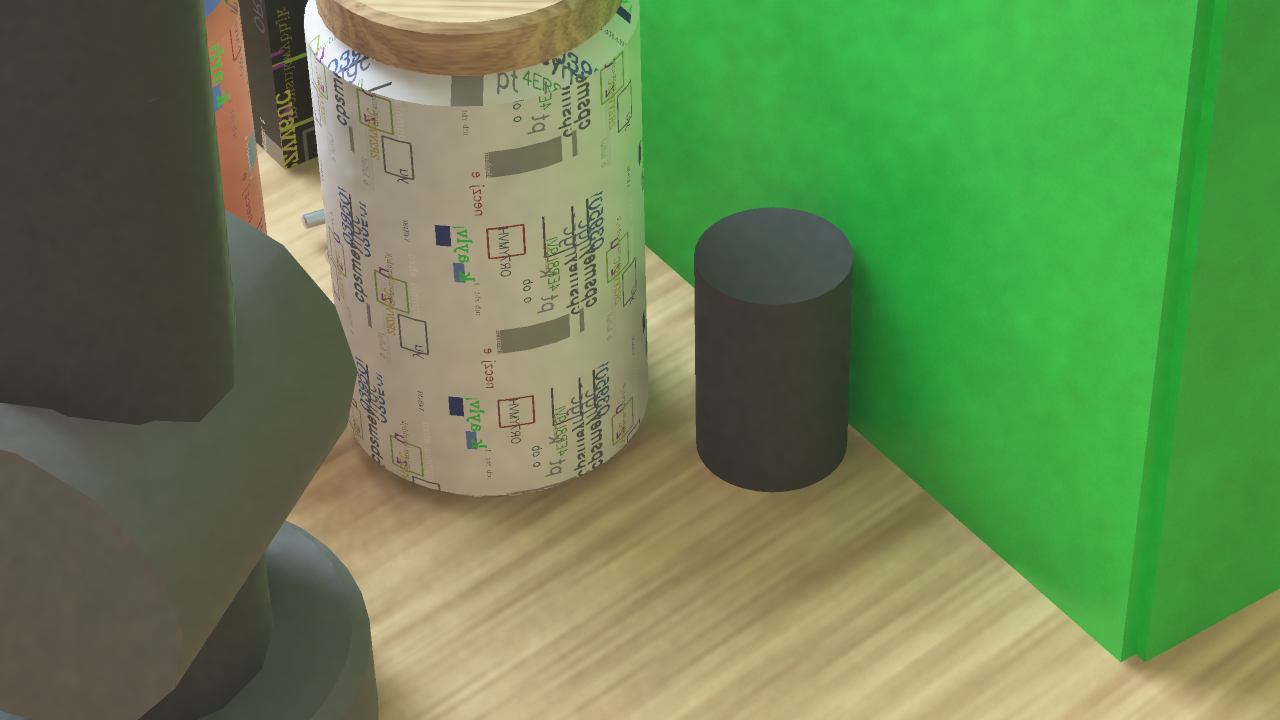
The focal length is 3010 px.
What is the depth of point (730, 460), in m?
0.791
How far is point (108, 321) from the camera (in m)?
0.607
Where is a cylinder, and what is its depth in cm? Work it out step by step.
Position in the image: (772, 348)
Edge pixels: (773, 207), (773, 491)
Size in the image = 491 − 207 = 284 px
Real size ≈ 7.5 cm
Depth = focal length × real size ÷ size in the image = 3010 × 7.5 ÷ 284 = 79.5 cm
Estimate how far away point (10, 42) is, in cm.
56.0
